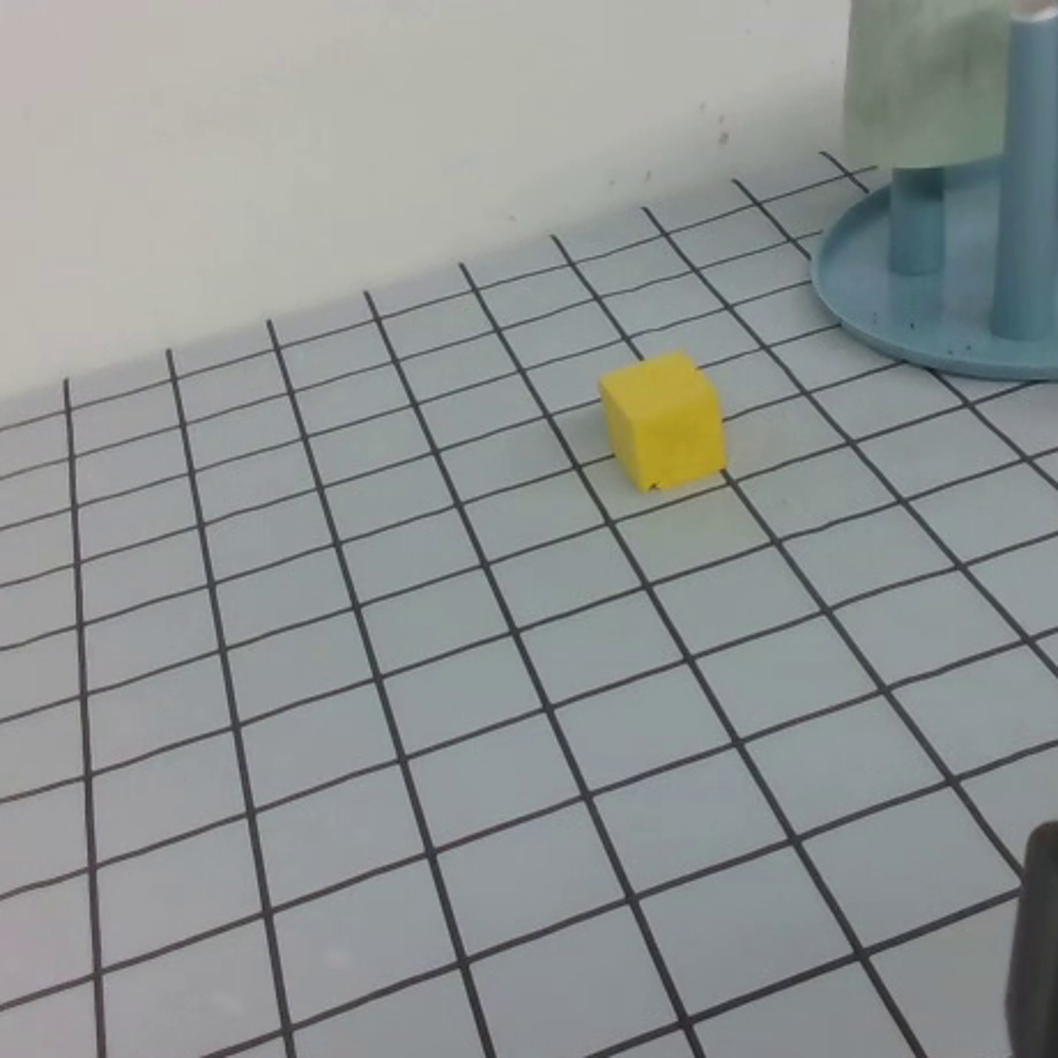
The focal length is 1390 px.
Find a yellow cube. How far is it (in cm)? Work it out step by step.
Location: (663, 408)
Edges: (644, 361), (684, 481)
Size in pixels = sqrt((684 - 644)^2 + (481 - 361)^2) = 126 px
True size ≈ 4.9 cm
Distance from the camera = focal length * true size / size in pixels = 1390 * 4.9 / 126 = 54.1 cm
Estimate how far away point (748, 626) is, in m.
0.471
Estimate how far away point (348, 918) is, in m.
0.398
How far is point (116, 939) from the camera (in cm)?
40.3
